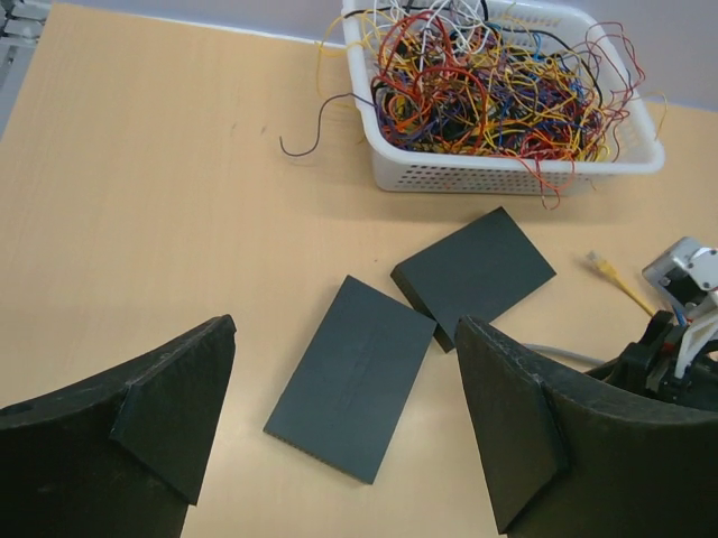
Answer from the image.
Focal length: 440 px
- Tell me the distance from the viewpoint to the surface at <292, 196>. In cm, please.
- around 47.3 cm
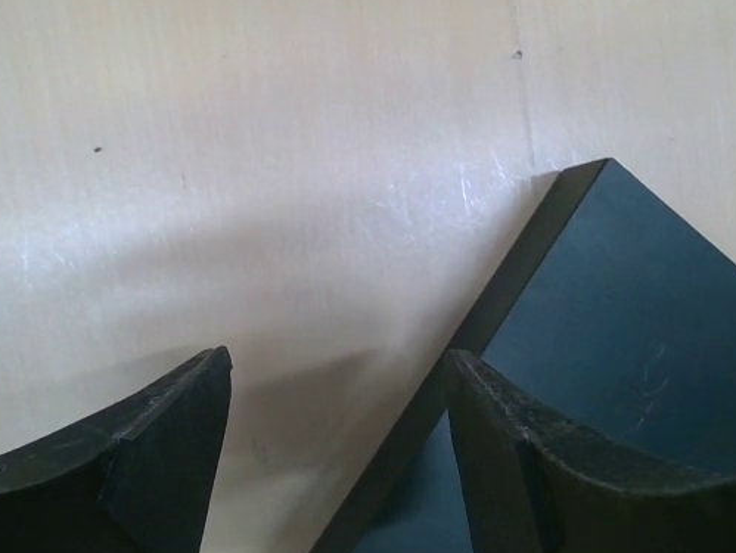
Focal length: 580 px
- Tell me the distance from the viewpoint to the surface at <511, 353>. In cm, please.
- around 15.6 cm
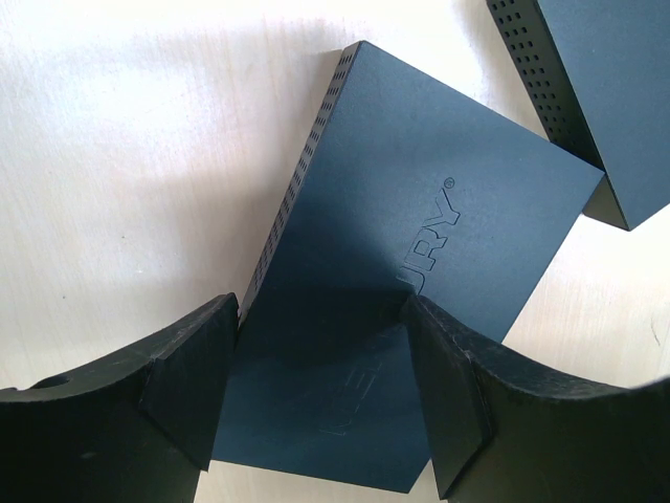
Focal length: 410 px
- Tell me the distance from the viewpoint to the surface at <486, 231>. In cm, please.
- around 14.3 cm
